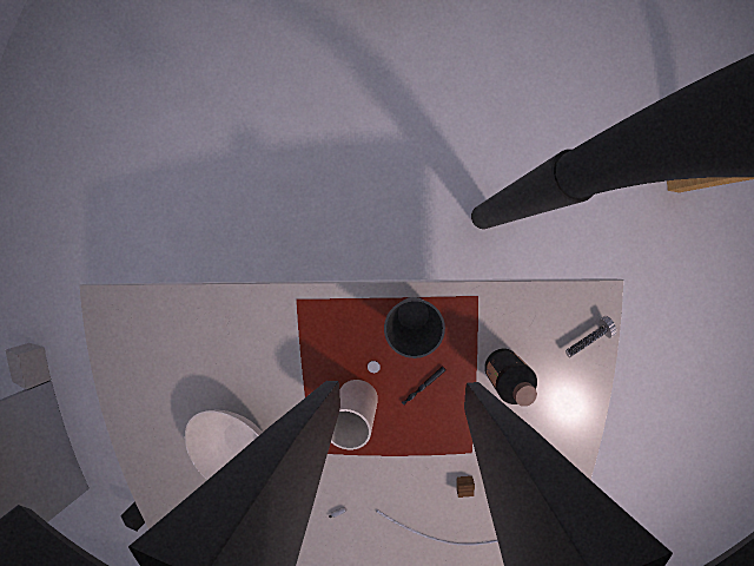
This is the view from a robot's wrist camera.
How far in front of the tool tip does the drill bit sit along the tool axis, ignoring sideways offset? 36.0 cm
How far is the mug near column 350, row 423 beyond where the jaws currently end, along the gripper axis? 33.1 cm
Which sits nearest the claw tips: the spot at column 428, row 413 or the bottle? the bottle
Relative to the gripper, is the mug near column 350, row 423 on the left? yes
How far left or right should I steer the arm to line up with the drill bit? right by 3.6 cm
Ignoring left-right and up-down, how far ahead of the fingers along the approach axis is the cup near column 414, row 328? 36.8 cm
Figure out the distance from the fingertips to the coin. 39.3 cm
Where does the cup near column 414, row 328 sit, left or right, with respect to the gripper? right
